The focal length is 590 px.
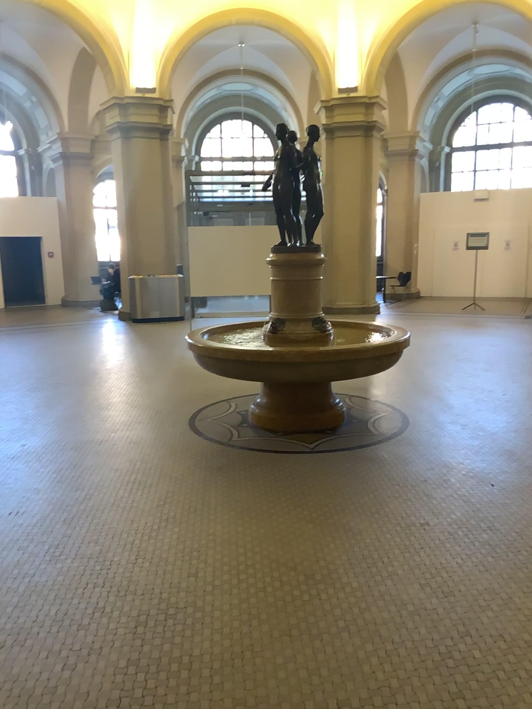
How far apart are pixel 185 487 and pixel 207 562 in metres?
0.96

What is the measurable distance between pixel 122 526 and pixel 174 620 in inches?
37.3

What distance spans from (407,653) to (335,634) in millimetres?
284

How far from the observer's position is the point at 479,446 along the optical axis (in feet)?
14.5

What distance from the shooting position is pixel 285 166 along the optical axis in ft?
16.1

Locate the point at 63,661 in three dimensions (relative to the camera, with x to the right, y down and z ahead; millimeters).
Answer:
(-757, 1187, 2213)

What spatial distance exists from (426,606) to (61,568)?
172cm

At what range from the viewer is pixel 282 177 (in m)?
4.93

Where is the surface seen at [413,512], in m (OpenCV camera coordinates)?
(0.85, 0.96, 3.39)

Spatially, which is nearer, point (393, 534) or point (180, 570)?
point (180, 570)

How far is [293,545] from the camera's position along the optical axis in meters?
3.05

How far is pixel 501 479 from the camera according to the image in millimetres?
3807

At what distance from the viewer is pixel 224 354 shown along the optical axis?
15.0 feet

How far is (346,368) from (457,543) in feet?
5.52

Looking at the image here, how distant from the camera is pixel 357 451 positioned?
14.6ft

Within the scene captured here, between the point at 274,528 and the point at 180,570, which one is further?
the point at 274,528

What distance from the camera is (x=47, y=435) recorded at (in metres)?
4.83

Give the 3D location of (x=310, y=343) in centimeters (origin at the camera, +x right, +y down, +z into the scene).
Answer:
(36, -3, 463)

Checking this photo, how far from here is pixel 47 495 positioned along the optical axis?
3.69 m

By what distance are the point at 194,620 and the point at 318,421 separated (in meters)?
2.69
